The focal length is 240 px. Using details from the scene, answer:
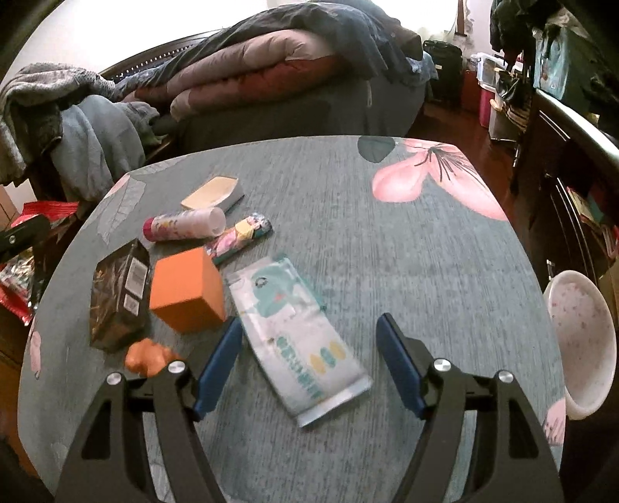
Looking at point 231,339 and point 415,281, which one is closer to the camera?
point 231,339

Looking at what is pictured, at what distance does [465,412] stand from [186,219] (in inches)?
8.68

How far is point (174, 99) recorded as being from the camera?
54.7cm

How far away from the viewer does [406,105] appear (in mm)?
874

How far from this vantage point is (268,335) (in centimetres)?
11.5

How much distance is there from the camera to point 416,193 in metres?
0.191

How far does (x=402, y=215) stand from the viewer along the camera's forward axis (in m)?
0.175

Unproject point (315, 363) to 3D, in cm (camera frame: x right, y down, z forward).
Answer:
(0.3, 5.0, 10.4)

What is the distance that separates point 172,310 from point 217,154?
257 mm

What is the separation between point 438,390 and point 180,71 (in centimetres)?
87.9

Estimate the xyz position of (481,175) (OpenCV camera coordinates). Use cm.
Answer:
(99.9, -47.8, 106.6)

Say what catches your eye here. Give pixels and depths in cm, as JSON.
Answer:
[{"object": "orange box", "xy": [188, 296], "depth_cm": 10.9}, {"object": "bed", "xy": [310, 70], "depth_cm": 34.7}]

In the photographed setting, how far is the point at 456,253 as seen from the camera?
147 millimetres

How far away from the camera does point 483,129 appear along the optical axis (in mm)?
1487

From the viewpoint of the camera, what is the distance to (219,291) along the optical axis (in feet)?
0.453

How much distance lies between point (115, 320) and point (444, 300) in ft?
0.680

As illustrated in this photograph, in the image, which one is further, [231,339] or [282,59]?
[282,59]

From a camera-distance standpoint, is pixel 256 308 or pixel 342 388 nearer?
pixel 342 388
